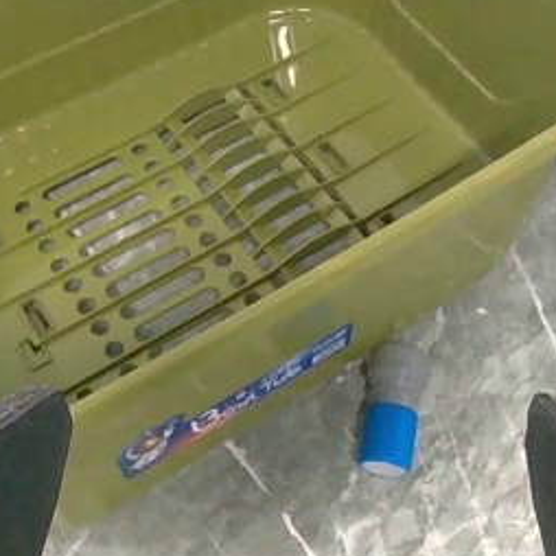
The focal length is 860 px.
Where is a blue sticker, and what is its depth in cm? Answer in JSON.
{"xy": [178, 432], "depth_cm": 36.4}
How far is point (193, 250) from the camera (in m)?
0.487
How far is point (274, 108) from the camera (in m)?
0.537
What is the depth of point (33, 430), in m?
0.131
